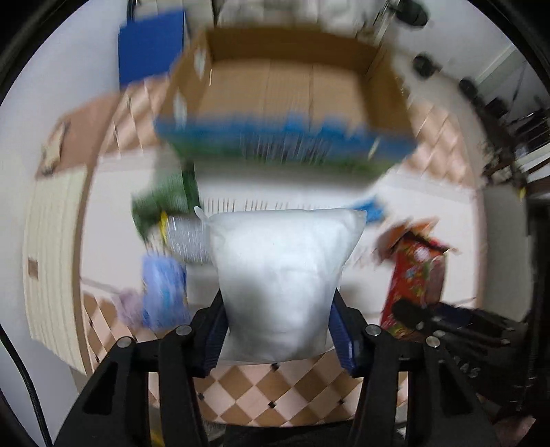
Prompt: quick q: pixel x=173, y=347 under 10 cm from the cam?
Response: Yes

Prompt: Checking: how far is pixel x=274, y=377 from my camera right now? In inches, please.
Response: 11 in

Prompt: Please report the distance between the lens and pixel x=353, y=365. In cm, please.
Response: 7 cm

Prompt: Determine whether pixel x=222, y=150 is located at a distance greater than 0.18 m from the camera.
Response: Yes

